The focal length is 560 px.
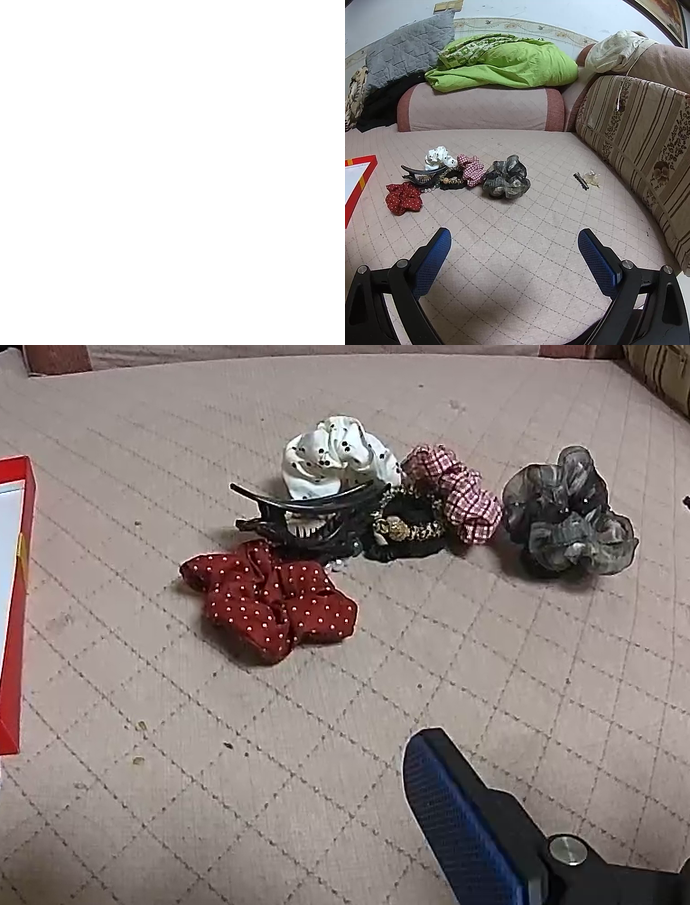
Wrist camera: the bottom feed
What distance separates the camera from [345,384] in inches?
21.78

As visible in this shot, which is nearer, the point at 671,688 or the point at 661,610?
the point at 671,688

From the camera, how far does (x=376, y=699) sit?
296mm

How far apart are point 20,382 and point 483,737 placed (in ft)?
2.095

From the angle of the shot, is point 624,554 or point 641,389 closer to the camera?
point 624,554

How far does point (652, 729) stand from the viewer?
29.4 cm

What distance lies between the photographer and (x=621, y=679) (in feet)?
1.045

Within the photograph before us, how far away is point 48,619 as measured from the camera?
30.5 centimetres

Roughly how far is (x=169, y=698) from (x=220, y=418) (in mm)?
311

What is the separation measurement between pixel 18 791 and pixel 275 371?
0.503 m

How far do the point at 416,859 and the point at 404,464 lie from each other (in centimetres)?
27.2

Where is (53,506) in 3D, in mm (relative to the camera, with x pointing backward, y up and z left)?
(-380, 91, 223)

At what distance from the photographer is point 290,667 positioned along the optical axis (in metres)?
0.306

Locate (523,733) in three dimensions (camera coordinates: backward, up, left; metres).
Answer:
(-0.289, -0.058, -0.099)

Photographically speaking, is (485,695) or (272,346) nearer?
(485,695)

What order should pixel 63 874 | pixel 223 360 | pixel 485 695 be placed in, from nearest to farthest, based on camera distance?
pixel 63 874
pixel 485 695
pixel 223 360

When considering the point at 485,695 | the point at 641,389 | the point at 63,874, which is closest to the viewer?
the point at 63,874

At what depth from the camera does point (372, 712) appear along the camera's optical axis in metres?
0.290

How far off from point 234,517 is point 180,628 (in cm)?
11.2

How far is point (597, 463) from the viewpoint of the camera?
0.487 metres

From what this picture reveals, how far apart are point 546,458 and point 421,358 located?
0.239 metres

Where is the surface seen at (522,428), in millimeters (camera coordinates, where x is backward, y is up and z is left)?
(-515, 188, -186)

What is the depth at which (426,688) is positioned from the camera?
1.000 ft
